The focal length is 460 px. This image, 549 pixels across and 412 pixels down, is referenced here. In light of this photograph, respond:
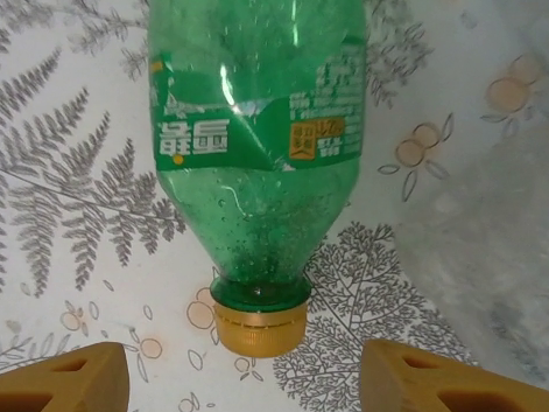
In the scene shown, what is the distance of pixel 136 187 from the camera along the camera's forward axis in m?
0.17

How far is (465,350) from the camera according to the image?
0.17 m

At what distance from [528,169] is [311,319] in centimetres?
9.0

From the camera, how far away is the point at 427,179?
163 millimetres

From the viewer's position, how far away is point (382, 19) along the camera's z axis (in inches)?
6.25

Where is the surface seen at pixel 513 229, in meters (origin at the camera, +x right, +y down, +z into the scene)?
(0.077, 0.007, 0.155)

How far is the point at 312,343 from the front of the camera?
17.2cm

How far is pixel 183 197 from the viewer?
0.12 meters

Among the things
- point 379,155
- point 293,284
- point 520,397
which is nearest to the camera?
point 520,397

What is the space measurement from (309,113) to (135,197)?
8.7 cm

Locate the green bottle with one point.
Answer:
[258, 93]

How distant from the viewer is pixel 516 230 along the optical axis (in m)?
0.15

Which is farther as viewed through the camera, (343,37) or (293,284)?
(293,284)

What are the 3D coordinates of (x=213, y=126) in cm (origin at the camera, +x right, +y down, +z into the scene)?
(-1.5, -1.9, 11.2)

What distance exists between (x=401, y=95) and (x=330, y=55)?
0.193 ft

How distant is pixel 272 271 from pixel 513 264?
82mm

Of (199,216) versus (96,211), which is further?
(96,211)

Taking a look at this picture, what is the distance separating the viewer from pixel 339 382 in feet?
0.57
